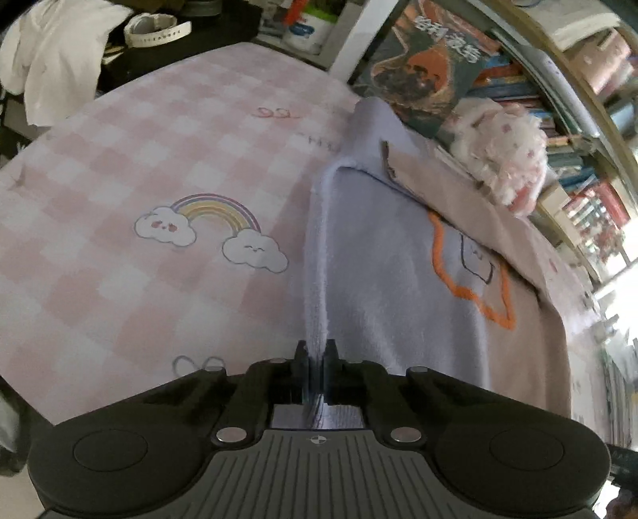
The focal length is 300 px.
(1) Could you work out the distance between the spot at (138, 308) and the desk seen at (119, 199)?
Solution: 8.4 centimetres.
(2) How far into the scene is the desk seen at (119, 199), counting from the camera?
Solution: 16.7 centimetres.
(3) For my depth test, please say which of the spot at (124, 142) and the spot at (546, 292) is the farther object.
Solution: The spot at (546, 292).
